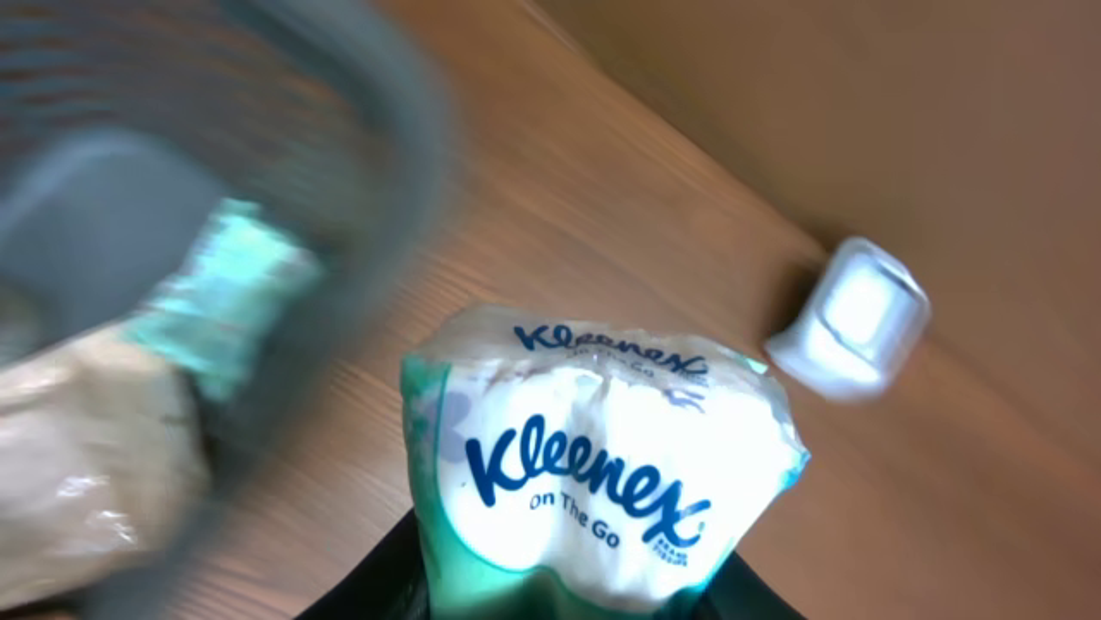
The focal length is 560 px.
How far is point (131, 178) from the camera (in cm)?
39.3
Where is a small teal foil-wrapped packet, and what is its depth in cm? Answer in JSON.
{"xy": [203, 319], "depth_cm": 36.9}
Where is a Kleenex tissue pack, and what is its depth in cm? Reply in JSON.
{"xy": [602, 440], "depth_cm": 6.1}
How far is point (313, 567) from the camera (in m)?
0.42
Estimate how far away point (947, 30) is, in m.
0.39
